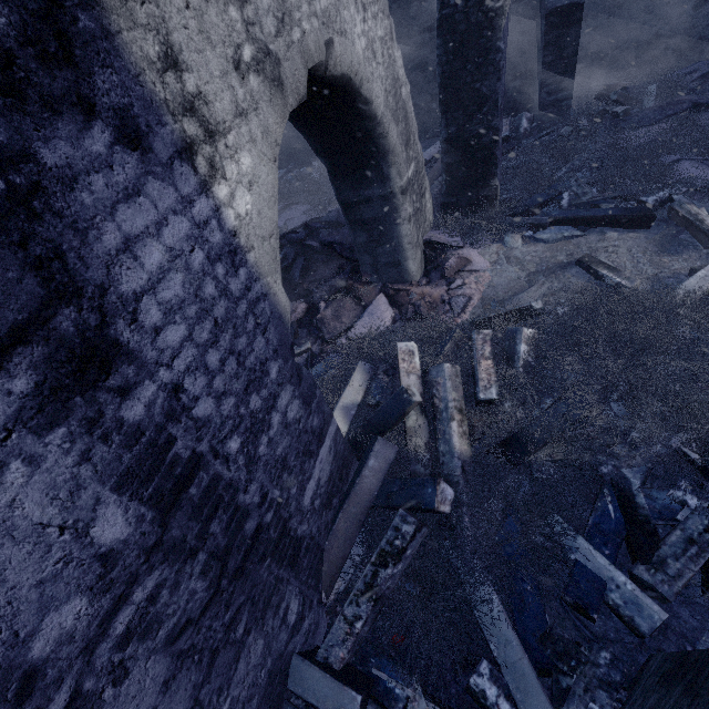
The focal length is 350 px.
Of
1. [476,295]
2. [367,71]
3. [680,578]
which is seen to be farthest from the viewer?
[476,295]

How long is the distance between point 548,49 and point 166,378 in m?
9.14

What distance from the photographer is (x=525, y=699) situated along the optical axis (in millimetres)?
2158

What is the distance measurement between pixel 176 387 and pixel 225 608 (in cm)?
124

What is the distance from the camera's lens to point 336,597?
297 cm

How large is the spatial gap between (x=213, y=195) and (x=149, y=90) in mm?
415

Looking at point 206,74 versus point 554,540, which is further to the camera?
point 554,540

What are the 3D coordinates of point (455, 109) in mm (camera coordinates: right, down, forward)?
(1497, -3623, 5234)

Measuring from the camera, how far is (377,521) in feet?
9.46

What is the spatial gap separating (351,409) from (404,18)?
9.06 m

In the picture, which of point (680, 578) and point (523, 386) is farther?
point (523, 386)

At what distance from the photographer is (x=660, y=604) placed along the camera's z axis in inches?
93.8

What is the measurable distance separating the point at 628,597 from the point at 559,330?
2.34 metres

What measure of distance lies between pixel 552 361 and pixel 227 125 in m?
3.45

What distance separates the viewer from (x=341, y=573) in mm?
2951

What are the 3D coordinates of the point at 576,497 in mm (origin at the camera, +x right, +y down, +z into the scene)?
(1826, 1179, 2914)

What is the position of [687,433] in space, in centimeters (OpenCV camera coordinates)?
(269, 64, 286)

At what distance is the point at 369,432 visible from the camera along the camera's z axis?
3383 millimetres

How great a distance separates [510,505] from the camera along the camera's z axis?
2.71 meters

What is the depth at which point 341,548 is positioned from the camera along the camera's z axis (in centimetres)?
282

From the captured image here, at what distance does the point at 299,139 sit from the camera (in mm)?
10125

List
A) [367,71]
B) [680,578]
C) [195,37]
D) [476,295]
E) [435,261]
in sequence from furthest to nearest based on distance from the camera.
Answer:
[435,261]
[476,295]
[367,71]
[680,578]
[195,37]

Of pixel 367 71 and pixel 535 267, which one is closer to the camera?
pixel 367 71
